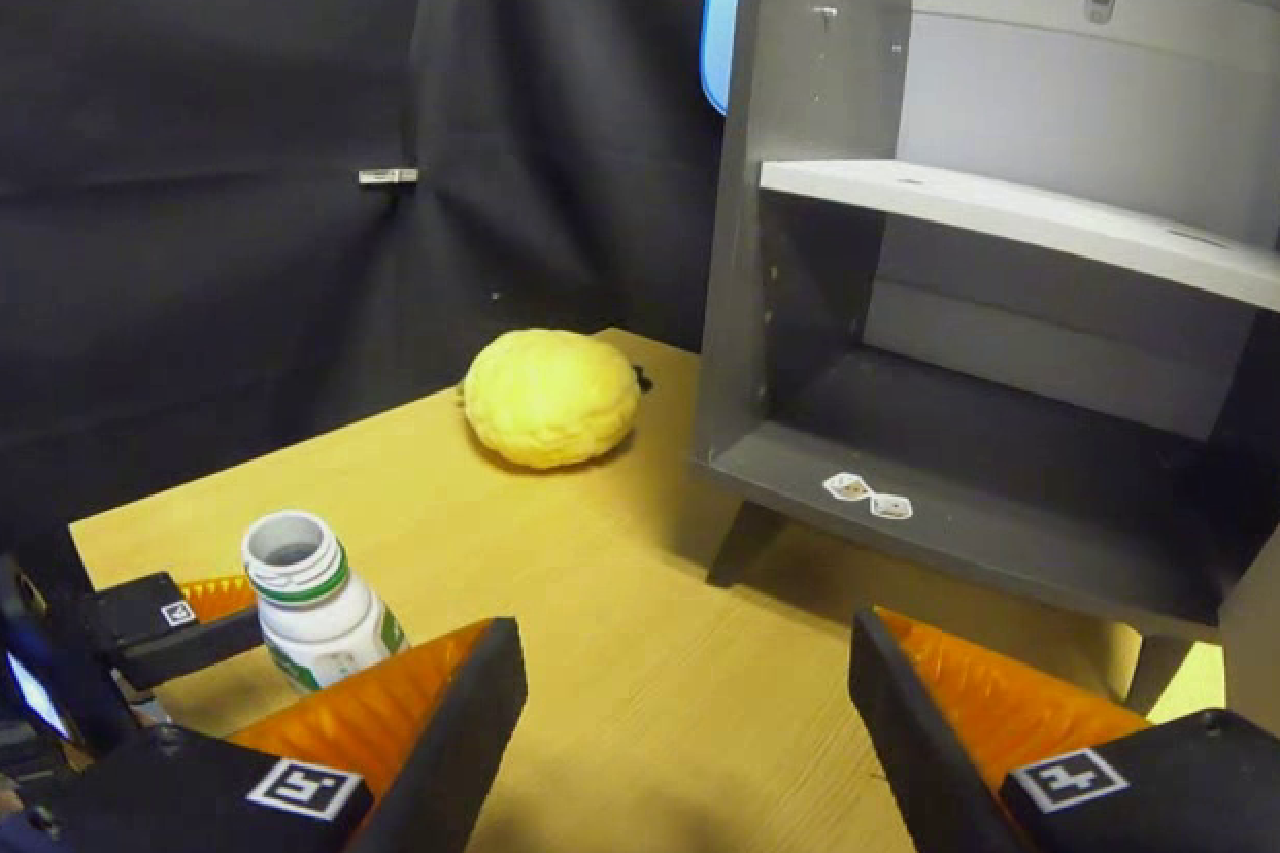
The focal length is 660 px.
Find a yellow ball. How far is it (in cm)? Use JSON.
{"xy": [545, 394], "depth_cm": 54.5}
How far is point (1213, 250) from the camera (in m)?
0.265
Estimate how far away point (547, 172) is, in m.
0.902
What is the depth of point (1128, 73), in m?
0.408
